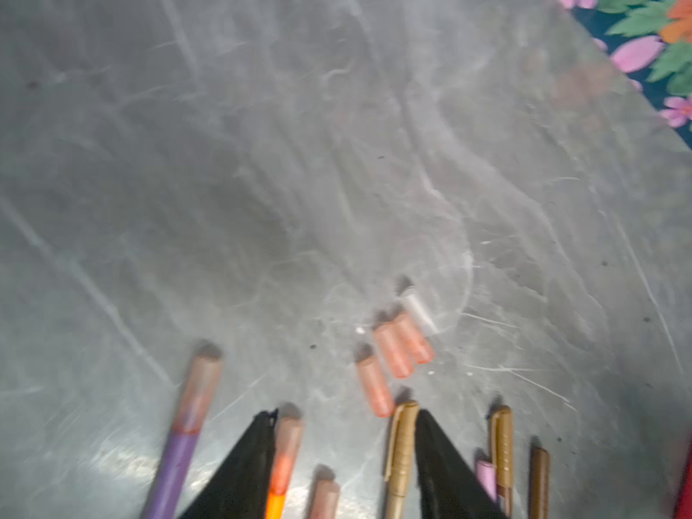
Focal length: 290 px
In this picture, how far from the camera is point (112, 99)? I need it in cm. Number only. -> 16.4
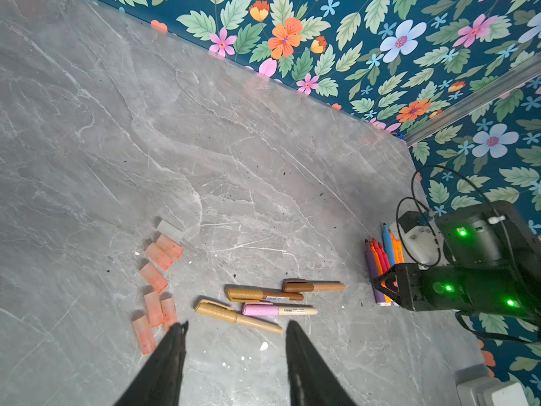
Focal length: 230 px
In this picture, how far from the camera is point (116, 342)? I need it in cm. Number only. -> 22.5
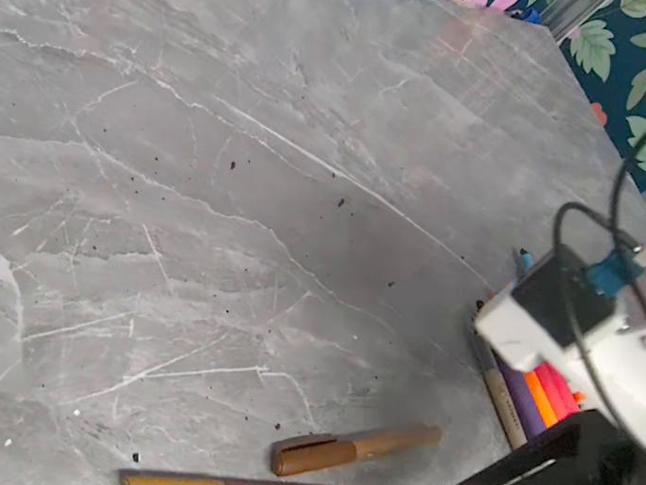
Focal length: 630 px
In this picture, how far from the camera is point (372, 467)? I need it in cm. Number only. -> 41.9
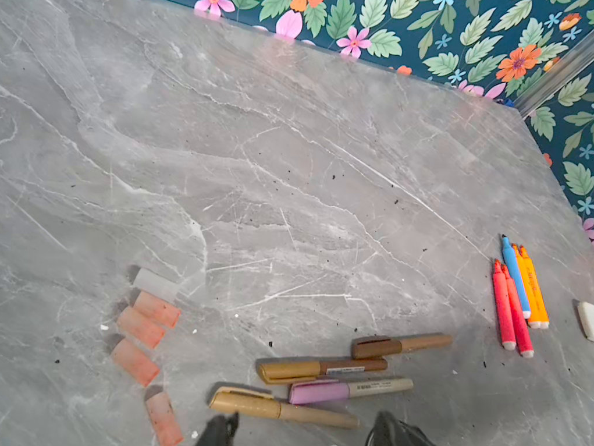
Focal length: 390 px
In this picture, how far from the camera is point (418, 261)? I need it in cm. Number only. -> 49.4
